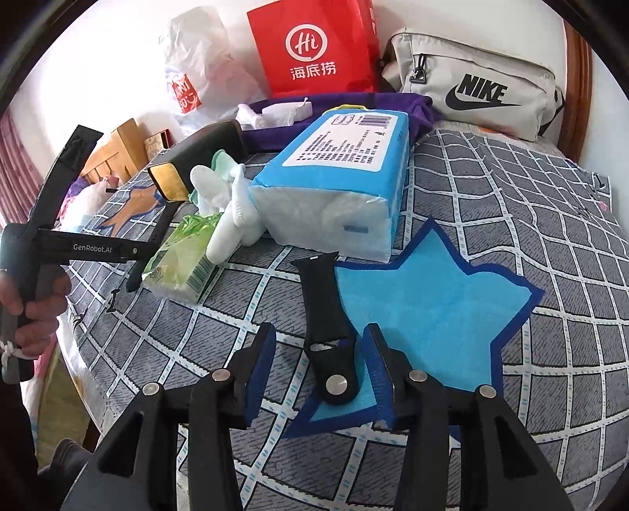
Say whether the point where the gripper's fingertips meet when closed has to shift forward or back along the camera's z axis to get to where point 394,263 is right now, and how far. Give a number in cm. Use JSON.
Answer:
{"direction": "forward", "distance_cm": 2.4}

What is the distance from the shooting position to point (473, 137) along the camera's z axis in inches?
10.40

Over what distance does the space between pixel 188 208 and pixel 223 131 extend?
0.368ft

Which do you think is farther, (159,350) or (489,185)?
(489,185)

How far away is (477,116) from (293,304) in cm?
43.5

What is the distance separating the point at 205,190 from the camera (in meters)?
0.198

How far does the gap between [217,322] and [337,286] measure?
8.2 centimetres

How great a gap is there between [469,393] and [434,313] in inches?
2.45

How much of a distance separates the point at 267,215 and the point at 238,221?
2.1 cm

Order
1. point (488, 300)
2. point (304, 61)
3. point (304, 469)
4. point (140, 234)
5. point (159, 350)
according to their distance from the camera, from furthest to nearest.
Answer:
point (304, 61), point (140, 234), point (159, 350), point (488, 300), point (304, 469)

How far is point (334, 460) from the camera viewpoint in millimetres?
85

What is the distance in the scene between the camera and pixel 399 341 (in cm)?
11.9

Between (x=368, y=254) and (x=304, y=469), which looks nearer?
(x=304, y=469)

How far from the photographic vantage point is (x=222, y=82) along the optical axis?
0.368 m

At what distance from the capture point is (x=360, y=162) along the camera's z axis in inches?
5.32

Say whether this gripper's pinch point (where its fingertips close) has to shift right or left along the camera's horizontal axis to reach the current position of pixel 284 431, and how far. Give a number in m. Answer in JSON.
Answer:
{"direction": "left", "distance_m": 0.019}

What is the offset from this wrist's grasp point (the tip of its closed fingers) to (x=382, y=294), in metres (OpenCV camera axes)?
(0.036, -0.021, 0.010)

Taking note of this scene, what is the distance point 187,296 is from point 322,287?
0.093 m

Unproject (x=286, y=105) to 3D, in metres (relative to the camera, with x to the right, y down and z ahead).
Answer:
(-0.061, -0.299, 0.371)

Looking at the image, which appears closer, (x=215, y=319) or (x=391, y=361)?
(x=391, y=361)

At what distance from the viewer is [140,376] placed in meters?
0.126

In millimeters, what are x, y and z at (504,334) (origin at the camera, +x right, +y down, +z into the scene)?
(104, 38, 103)

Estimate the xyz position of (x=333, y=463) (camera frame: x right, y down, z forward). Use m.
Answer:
(0.006, 0.089, 0.084)

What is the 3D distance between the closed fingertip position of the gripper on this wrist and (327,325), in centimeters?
0.7

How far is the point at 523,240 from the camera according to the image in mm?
133

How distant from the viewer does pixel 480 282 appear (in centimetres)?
12.6

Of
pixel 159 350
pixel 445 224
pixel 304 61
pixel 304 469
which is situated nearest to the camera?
pixel 304 469
